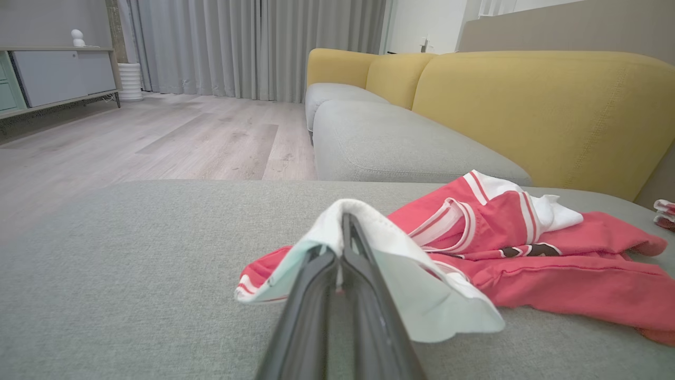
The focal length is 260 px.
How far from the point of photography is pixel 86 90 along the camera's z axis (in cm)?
183.8

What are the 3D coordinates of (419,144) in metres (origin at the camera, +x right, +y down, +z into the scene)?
(0.234, -0.162, 0.732)

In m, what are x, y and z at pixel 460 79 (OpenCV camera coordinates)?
(0.551, -0.544, 1.143)

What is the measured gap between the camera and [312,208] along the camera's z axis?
0.331m

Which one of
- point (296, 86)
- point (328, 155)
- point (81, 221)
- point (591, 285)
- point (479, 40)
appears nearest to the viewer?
point (591, 285)

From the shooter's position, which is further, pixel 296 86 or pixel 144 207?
pixel 296 86

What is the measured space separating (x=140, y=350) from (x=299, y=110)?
3.016m

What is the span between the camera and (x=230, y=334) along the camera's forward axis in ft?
0.572

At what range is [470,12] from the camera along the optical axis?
1.567 m

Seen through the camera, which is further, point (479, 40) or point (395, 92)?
point (395, 92)

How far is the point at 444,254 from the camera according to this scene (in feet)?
0.762

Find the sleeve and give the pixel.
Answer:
[437,300]

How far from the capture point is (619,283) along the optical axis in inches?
8.08

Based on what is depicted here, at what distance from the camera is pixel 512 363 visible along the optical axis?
0.571ft

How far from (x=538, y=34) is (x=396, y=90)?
2.896 feet

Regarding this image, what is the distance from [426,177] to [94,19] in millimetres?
3336

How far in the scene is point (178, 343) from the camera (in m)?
0.165

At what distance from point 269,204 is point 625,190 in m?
0.956

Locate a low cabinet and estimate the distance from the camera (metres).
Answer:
[52,74], 1.538 metres
